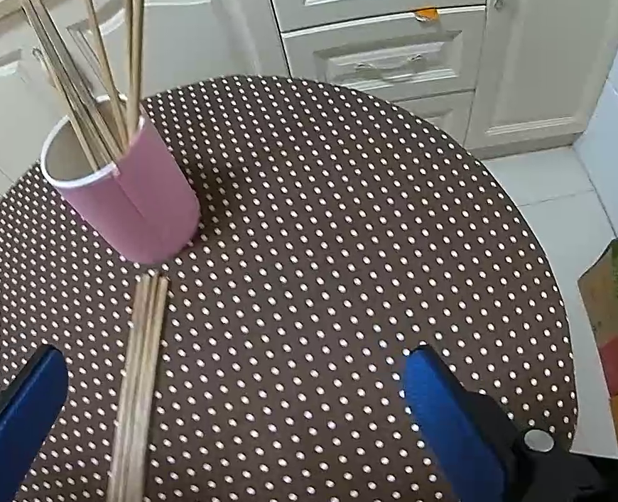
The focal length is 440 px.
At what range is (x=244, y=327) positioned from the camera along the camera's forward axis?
11.70 inches

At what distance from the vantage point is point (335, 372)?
27.5 centimetres

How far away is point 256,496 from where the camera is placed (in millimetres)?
242

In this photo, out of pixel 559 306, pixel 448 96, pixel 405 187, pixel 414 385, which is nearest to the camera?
pixel 414 385

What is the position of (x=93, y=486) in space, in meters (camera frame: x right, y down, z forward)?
(-0.144, 0.170, 0.249)

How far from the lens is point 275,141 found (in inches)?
14.53

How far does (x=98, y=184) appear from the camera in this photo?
23.7 cm

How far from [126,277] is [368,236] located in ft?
0.62

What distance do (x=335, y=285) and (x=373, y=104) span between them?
17.4 cm

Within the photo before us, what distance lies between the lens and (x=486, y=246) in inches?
11.80

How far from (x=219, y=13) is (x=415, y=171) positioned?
510mm

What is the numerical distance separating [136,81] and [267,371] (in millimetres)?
203

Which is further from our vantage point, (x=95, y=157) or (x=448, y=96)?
(x=448, y=96)

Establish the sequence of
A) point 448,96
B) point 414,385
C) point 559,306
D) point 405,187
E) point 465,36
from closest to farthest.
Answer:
point 414,385 → point 559,306 → point 405,187 → point 465,36 → point 448,96

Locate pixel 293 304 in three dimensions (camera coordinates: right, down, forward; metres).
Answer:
(-0.011, 0.037, 0.300)

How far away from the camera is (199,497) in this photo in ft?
0.80

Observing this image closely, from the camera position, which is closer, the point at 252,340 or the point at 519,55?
the point at 252,340

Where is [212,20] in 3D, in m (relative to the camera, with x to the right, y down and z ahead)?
(-0.152, -0.393, 0.658)

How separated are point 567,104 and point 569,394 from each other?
1.00m

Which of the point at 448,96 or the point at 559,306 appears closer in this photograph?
the point at 559,306

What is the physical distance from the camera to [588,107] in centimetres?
97.6

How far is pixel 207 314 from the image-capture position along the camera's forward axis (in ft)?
0.99

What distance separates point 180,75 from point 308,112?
48.7 centimetres
